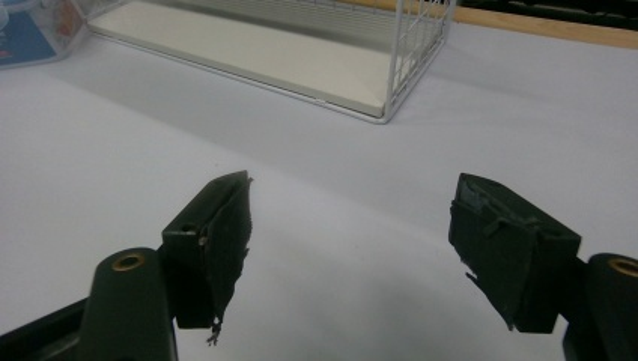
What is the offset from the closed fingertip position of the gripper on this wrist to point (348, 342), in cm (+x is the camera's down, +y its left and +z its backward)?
(7.3, -0.6, -4.7)

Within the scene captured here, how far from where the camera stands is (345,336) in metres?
0.162

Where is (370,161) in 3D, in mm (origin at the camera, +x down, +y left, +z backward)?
(-13, -38, -239)

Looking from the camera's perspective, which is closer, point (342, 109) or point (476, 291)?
point (476, 291)

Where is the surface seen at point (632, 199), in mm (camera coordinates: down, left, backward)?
(12, -199, -206)

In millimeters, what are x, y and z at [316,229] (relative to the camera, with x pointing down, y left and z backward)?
(31, 1, -204)

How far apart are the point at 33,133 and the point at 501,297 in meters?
0.364

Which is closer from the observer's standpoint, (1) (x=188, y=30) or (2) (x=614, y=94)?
(2) (x=614, y=94)

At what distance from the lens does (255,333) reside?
0.165 metres

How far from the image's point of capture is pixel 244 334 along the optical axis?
165 millimetres

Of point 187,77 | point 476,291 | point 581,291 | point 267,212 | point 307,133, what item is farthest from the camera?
point 187,77

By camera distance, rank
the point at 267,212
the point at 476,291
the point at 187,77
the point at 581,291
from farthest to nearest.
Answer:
1. the point at 187,77
2. the point at 267,212
3. the point at 476,291
4. the point at 581,291

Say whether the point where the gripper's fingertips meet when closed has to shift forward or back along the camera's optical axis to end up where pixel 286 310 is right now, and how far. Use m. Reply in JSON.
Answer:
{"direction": "forward", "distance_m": 0.059}

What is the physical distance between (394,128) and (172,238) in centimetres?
22.1

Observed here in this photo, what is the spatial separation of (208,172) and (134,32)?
0.826 feet

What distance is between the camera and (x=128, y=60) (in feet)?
1.172

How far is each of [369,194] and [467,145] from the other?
89 millimetres

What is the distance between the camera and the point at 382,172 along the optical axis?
0.232m

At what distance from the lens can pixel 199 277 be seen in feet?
0.226

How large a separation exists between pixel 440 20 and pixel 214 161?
0.273 metres

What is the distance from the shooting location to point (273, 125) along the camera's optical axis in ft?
0.891

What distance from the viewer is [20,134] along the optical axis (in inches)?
11.15

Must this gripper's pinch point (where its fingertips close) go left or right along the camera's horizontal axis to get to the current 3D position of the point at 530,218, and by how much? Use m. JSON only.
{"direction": "right", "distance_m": 0.038}

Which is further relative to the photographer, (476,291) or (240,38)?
(240,38)

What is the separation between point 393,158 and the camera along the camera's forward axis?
240 millimetres

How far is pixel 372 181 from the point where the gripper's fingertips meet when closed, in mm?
118

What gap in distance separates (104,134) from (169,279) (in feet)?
0.868
